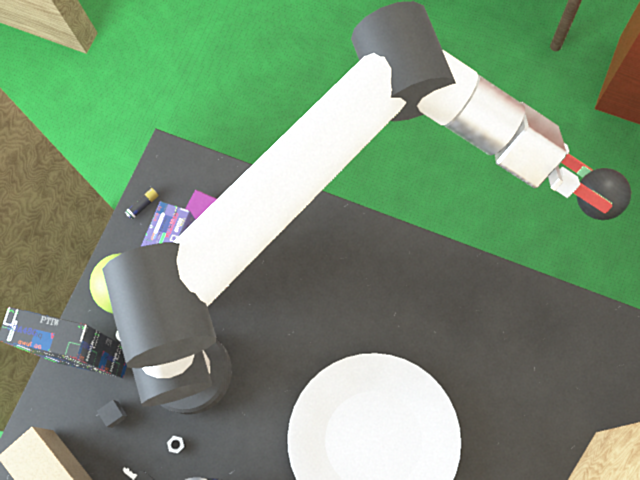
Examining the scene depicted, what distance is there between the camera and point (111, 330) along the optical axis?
3.671 ft

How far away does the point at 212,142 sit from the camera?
2.030m

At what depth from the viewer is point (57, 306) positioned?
1881 millimetres

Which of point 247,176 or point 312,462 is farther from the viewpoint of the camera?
point 312,462

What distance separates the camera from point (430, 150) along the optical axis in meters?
1.991

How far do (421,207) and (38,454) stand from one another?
1155mm

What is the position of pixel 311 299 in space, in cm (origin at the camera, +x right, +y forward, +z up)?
(-1.1, 111.5, -7.9)

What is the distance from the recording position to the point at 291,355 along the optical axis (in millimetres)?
1095

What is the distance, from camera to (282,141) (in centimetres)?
79.6

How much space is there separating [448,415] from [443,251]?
0.717 ft

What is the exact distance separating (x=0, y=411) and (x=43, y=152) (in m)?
0.603

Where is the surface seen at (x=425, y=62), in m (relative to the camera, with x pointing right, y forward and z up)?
(0.102, 0.812, 0.172)

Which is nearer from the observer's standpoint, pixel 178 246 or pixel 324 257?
pixel 178 246

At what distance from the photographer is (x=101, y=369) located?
1.015 meters

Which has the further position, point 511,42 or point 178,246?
point 511,42

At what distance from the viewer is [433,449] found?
41.04 inches

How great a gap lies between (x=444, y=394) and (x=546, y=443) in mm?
141
